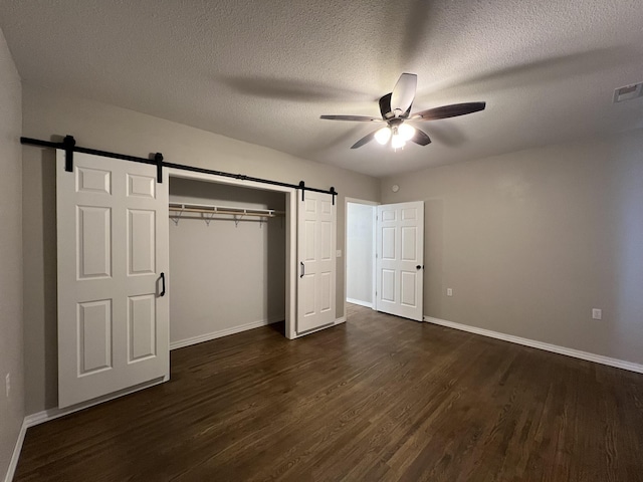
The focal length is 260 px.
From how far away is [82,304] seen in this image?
2158mm

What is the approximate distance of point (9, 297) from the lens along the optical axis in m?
1.62

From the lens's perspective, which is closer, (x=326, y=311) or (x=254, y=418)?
(x=254, y=418)

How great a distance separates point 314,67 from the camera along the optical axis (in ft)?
6.11

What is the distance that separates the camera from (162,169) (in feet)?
8.36

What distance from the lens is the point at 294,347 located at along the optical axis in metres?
3.42

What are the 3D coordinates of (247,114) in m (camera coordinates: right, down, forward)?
(-0.72, -1.23, 2.56)

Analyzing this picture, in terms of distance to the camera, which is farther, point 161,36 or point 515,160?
point 515,160

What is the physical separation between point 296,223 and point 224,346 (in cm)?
188

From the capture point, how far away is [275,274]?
4402 millimetres

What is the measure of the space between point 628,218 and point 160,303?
502 centimetres

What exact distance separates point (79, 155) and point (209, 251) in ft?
5.80

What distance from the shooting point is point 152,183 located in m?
2.48

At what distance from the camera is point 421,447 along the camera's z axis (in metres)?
1.81

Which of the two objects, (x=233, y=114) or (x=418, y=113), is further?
(x=233, y=114)

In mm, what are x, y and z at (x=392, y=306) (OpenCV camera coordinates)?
(1309, 1217, 4863)

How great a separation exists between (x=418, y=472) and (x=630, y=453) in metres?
1.47

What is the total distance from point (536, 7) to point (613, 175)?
2.77 m

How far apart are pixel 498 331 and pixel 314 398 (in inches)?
117

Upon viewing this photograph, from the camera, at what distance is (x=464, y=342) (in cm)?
361

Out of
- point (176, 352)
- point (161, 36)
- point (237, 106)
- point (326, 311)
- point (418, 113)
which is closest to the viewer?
point (161, 36)

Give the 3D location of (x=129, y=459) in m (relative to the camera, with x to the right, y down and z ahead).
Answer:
(-1.24, 1.41, 1.70)

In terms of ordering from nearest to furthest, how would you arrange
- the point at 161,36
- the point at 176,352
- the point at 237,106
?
the point at 161,36 → the point at 237,106 → the point at 176,352
